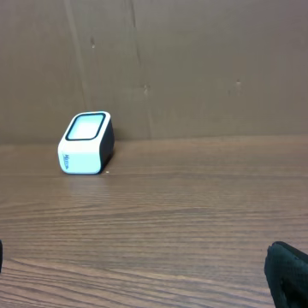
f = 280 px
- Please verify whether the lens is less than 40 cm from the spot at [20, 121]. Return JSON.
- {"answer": false}
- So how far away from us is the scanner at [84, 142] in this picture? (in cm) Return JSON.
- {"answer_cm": 52.1}
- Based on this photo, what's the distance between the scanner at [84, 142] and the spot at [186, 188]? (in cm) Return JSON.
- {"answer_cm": 21.0}
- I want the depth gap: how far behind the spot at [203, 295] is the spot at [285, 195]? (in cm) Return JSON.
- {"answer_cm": 12.8}
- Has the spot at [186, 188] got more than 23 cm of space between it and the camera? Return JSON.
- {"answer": true}
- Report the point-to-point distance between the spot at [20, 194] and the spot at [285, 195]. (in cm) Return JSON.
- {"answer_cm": 44.6}
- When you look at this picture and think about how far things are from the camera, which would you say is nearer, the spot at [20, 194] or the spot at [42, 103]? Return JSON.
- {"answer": "spot at [20, 194]"}
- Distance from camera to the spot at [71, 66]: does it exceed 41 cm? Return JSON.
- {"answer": true}
